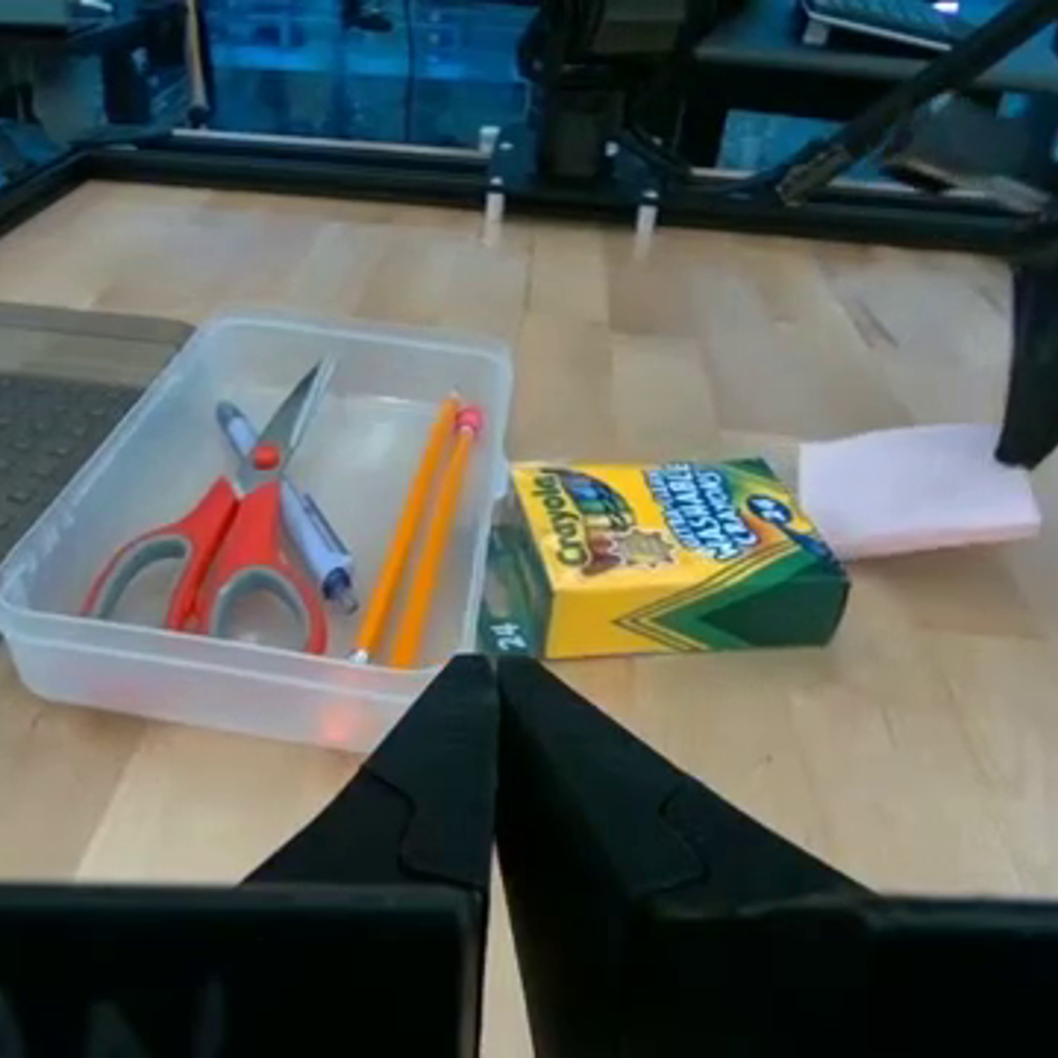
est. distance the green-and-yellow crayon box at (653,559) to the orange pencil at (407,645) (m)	0.083
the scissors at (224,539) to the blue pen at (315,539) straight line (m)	0.032
